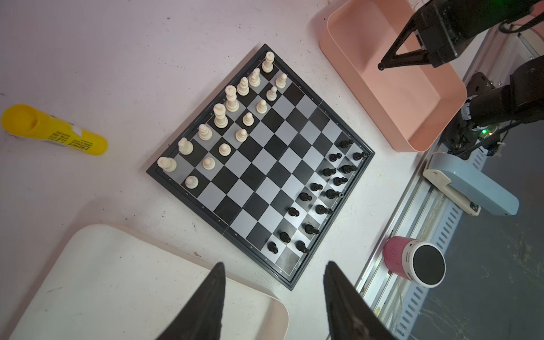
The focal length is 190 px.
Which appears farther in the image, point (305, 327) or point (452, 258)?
point (452, 258)

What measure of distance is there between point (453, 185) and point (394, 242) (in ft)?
0.492

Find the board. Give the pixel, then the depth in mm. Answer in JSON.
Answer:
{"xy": [265, 176], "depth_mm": 279}

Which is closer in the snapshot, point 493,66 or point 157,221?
point 157,221

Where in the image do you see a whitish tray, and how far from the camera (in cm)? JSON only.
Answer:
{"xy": [118, 279], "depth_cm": 24.0}

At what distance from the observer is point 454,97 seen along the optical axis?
384 millimetres

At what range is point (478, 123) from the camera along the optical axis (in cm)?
38.8

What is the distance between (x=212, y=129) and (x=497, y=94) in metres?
0.514

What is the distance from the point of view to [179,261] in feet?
0.847

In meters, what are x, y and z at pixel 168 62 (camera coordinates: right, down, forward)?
(-0.157, -0.147, 0.284)

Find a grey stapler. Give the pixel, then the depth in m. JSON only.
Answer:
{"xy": [471, 189], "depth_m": 0.329}

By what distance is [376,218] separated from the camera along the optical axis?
34.1cm

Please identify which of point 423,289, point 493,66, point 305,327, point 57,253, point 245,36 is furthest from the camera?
point 493,66

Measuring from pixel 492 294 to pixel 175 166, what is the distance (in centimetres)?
62.6

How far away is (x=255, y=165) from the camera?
277 mm

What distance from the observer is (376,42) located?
14.88 inches

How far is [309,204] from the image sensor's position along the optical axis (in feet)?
0.956

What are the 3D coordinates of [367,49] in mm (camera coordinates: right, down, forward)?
(184, -214, 370)

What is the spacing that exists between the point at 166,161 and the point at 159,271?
13.9cm

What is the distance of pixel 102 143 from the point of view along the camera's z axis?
0.242 m

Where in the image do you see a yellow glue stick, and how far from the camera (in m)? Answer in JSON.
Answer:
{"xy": [53, 131], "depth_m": 0.176}
